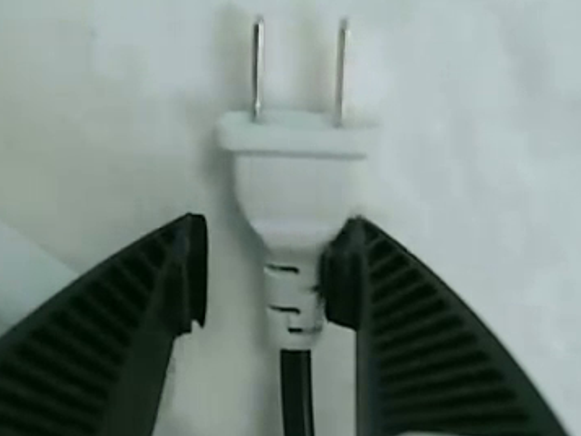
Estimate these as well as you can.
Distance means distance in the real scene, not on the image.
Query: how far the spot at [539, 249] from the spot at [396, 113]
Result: About 3.5cm.
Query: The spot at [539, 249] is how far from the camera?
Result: About 13.5cm.
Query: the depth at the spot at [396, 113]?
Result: About 12.7cm.
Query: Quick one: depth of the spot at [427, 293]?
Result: About 11.1cm.
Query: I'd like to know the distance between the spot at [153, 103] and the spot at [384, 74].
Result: About 4.0cm.
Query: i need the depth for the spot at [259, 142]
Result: About 12.4cm.
